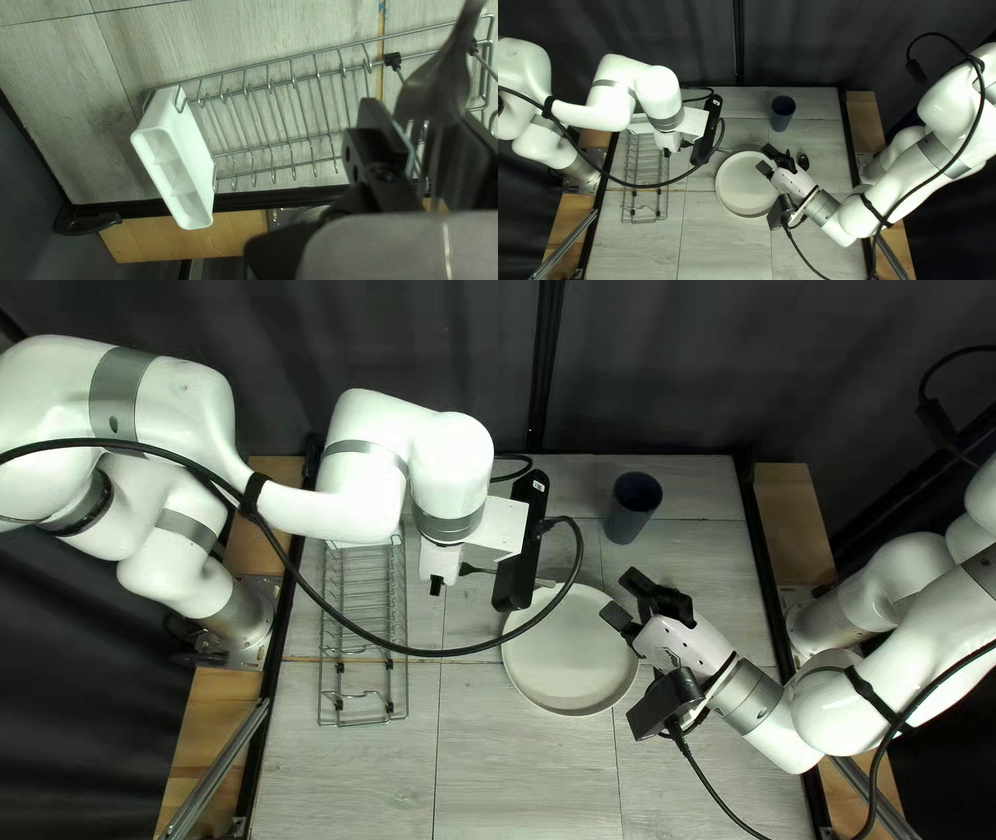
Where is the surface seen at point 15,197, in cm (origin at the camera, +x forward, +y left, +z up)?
(54.7, 32.5, -8.0)

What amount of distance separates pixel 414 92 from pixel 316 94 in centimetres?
34.2

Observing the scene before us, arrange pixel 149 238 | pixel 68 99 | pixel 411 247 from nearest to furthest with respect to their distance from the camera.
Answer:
pixel 411 247 → pixel 68 99 → pixel 149 238

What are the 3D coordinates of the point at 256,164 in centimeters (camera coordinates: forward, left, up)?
(55.0, -1.0, -3.5)

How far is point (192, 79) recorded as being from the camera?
1.484ft

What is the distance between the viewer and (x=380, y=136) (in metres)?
0.132

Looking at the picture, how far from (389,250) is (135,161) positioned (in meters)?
0.527

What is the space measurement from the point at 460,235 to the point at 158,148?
14.37 inches

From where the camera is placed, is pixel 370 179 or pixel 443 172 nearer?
pixel 370 179

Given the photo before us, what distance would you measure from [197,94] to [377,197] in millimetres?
396

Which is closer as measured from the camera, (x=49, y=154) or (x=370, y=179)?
(x=370, y=179)

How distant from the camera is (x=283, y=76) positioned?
46.3cm

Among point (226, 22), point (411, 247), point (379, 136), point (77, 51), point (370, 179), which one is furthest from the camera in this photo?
point (77, 51)

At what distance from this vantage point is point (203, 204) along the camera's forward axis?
461 mm

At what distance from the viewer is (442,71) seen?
125mm

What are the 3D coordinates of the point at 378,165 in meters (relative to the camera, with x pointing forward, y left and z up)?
(0.119, -0.040, -0.008)

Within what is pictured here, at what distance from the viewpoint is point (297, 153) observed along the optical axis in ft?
1.751

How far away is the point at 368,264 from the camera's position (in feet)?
0.236

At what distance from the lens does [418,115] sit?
5.40 inches

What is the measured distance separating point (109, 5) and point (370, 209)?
40.1 centimetres

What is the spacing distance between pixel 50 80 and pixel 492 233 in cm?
51.5

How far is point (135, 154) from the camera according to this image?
0.557 metres

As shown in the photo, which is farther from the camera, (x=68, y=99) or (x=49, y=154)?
(x=49, y=154)
